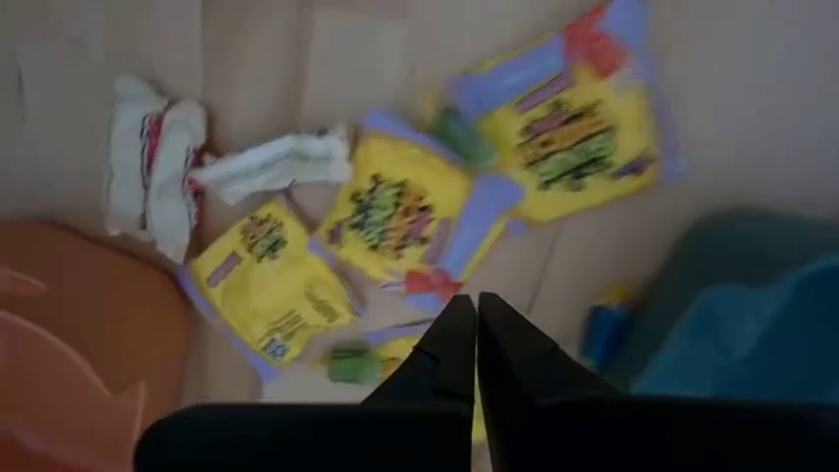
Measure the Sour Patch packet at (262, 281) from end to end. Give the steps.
Actual size ≈ 6.9 cm
Edge pixels: (224, 235), (309, 338)
Apparent size = √((309 - 224)² + (338 - 235)²) = 134 px
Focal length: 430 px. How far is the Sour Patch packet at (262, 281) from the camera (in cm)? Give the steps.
Distance = focal length · actual size / apparent size = 430 · 6.9 / 134 = 22.1 cm
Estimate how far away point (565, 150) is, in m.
0.19
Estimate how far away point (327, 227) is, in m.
0.21
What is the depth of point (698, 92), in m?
0.18
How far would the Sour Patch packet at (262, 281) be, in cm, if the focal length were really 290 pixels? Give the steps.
Distance = focal length · actual size / apparent size = 290 · 6.9 / 134 = 14.9 cm
